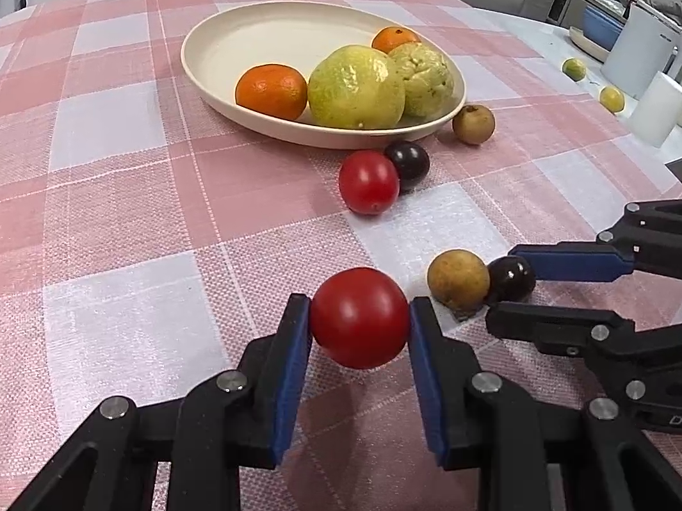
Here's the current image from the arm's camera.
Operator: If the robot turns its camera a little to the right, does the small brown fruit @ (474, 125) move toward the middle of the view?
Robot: Yes.
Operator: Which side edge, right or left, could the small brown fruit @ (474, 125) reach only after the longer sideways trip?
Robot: Left.
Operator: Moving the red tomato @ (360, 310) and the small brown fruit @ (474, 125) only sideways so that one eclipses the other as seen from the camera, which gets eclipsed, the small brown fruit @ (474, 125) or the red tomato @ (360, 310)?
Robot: The small brown fruit.
